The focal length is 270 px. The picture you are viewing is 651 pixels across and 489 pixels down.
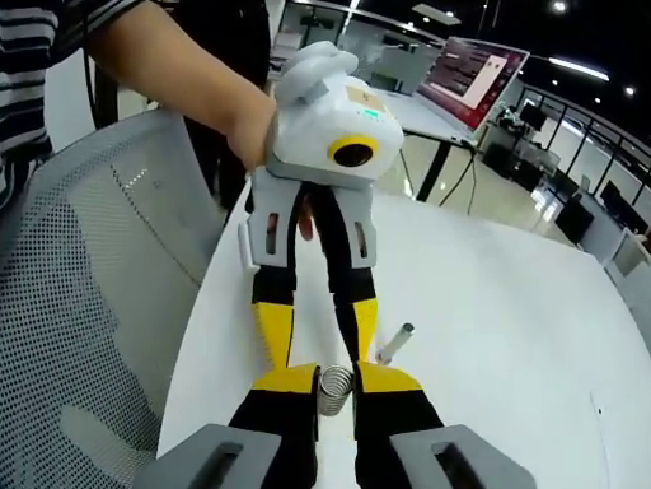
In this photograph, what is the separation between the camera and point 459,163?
3.834 m

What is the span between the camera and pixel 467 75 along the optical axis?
1.606 ft

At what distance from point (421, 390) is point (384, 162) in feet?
0.407

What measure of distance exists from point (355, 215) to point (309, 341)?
0.133 meters

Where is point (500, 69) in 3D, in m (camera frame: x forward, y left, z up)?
(0.391, -0.369, 0.374)

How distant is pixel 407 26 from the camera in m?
4.056

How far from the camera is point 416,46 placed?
4244 millimetres

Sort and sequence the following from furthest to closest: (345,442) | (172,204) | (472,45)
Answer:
1. (472,45)
2. (172,204)
3. (345,442)

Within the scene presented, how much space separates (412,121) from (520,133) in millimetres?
5225

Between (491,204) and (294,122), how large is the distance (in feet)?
11.606

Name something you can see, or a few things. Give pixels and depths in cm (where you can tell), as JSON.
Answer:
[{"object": "grey mesh chair", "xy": [64, 330]}, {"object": "spring", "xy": [336, 392], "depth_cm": 11.0}]

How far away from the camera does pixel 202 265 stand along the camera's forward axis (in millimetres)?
309

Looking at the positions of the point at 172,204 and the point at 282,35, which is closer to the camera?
the point at 172,204

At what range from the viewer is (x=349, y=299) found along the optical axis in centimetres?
17.4

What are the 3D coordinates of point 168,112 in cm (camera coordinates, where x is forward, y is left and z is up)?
(23.0, 16.9, 14.3)

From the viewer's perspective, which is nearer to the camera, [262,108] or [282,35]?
[262,108]

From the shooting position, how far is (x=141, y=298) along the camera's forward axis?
21.2 cm

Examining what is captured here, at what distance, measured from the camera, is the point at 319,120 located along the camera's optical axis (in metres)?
0.124
